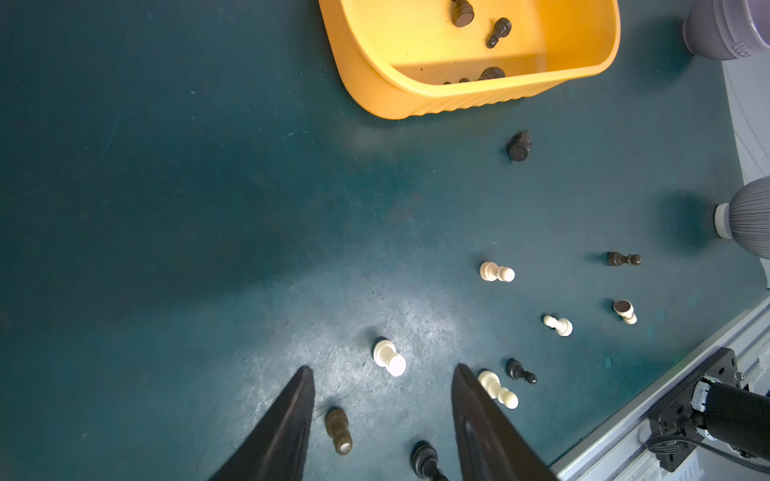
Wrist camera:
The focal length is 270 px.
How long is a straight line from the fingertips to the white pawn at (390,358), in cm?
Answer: 8.7
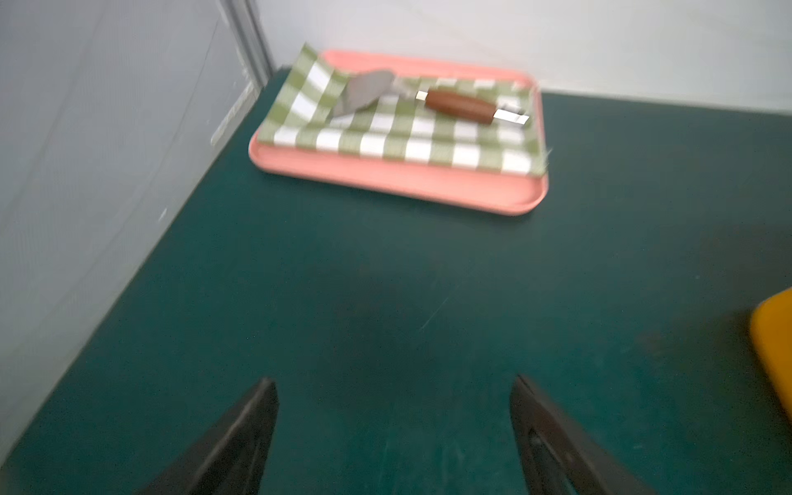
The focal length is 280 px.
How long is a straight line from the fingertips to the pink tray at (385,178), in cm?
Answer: 21.6
